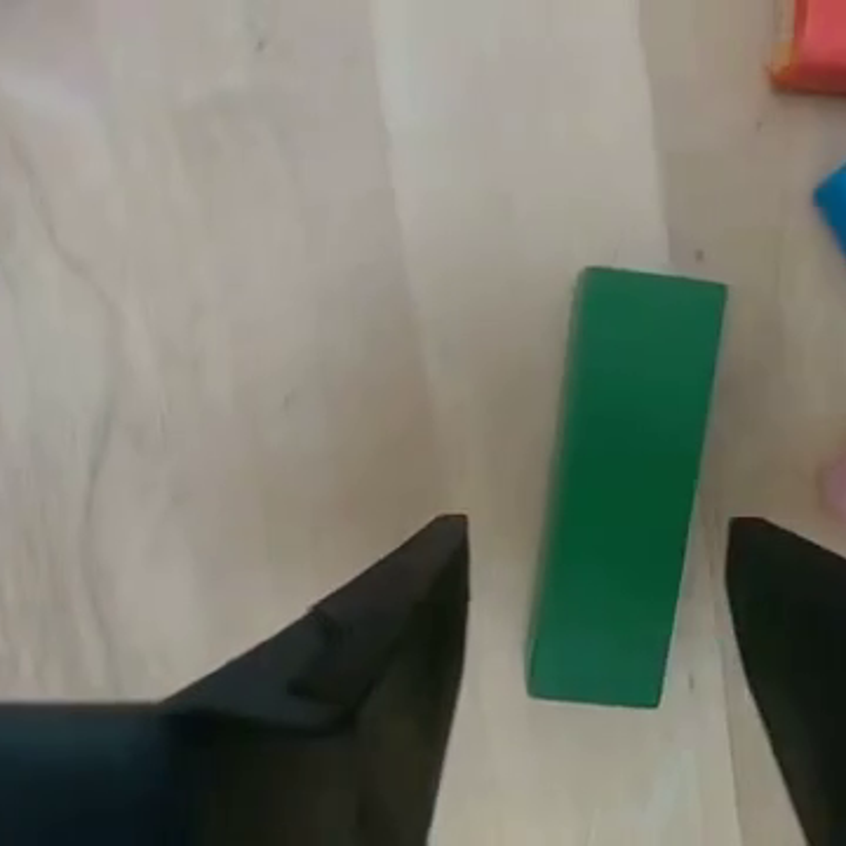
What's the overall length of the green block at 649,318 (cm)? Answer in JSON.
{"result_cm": 7}
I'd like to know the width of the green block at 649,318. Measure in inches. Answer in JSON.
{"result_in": 1}
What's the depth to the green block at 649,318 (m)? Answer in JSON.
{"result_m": 0.12}
